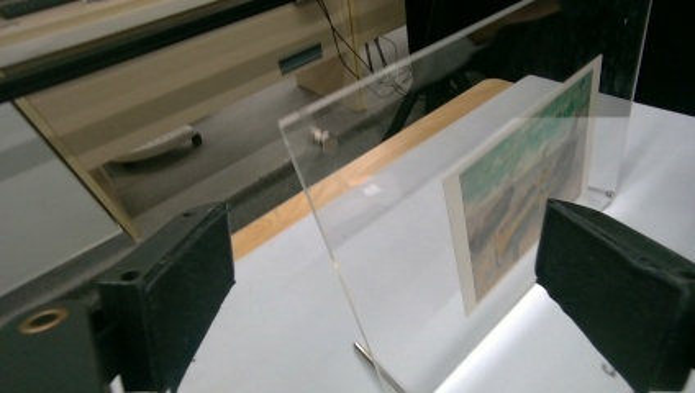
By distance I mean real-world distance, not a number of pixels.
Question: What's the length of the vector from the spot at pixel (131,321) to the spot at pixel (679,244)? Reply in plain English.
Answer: Between the spot at pixel (131,321) and the spot at pixel (679,244), the distance is 36.6 cm.

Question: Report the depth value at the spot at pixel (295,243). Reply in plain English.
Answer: The spot at pixel (295,243) has a depth from the camera of 45.6 cm.

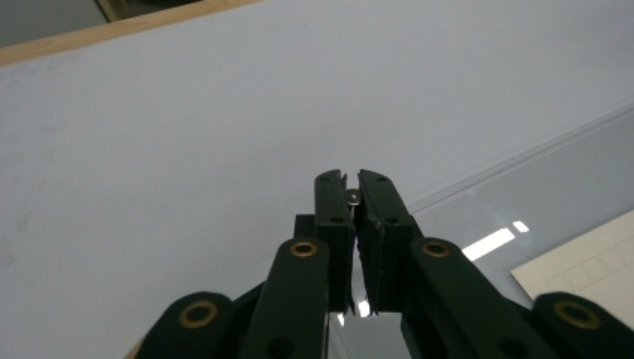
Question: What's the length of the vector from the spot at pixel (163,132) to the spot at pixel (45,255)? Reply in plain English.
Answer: Between the spot at pixel (163,132) and the spot at pixel (45,255), the distance is 14.1 cm.

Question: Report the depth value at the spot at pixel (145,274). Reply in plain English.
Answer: The spot at pixel (145,274) has a depth from the camera of 22.7 cm.

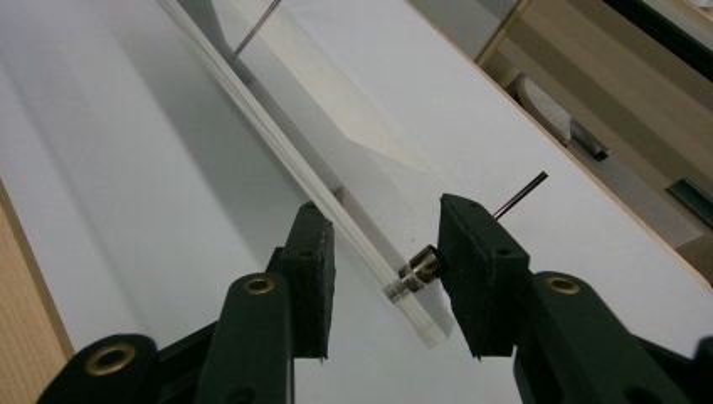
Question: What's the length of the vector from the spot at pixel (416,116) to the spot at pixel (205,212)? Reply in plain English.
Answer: Between the spot at pixel (416,116) and the spot at pixel (205,212), the distance is 23.4 cm.

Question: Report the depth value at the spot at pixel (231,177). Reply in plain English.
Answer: The spot at pixel (231,177) has a depth from the camera of 24.1 cm.

